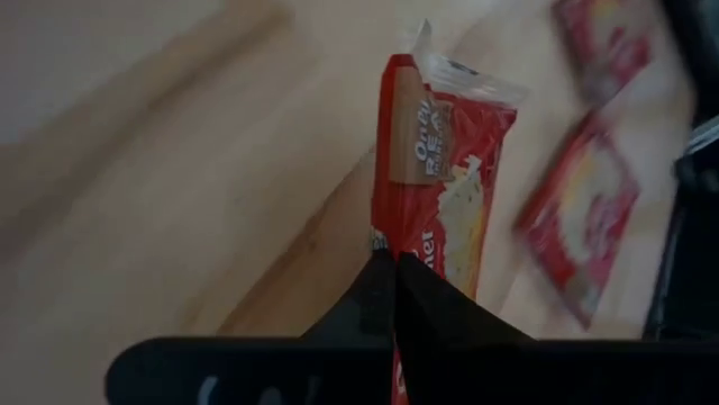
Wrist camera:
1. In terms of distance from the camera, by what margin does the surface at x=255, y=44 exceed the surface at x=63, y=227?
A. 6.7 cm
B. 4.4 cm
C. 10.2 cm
B.
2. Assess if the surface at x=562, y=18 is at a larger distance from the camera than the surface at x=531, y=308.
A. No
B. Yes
B.
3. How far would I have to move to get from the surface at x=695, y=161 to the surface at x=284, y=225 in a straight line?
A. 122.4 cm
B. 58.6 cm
B.
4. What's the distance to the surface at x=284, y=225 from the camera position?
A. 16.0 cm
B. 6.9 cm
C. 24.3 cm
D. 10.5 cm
A.
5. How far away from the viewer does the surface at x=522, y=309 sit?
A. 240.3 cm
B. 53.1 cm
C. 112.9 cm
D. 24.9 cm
D.
